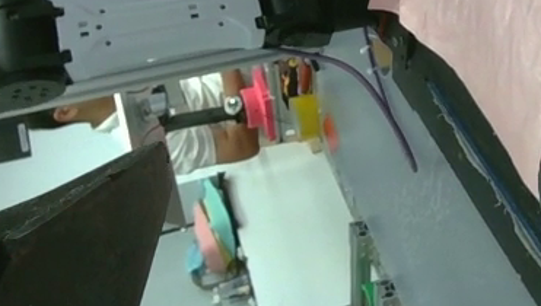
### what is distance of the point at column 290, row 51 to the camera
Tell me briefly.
80.0 centimetres.

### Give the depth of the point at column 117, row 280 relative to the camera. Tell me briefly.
Maybe 13.0 centimetres.

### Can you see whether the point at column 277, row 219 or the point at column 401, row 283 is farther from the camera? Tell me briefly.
The point at column 277, row 219, I'd say.

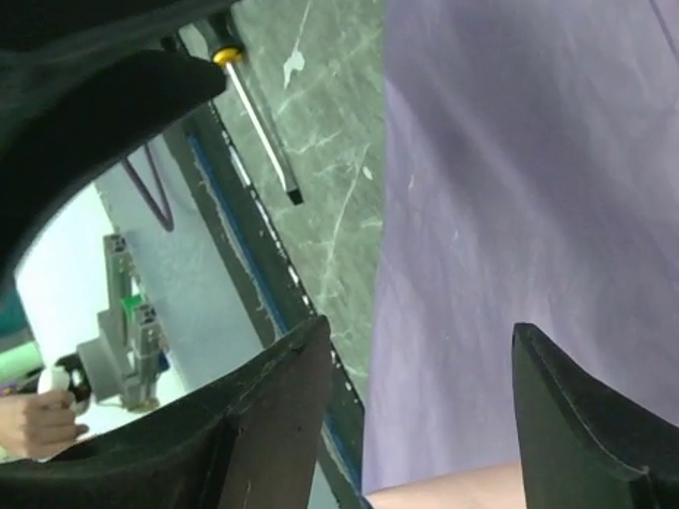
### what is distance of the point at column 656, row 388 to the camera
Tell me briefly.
18.4 centimetres.

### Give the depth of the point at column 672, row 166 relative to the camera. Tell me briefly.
Maybe 16.0 centimetres.

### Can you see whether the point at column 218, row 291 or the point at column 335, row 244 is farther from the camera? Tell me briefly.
The point at column 218, row 291, I'd say.

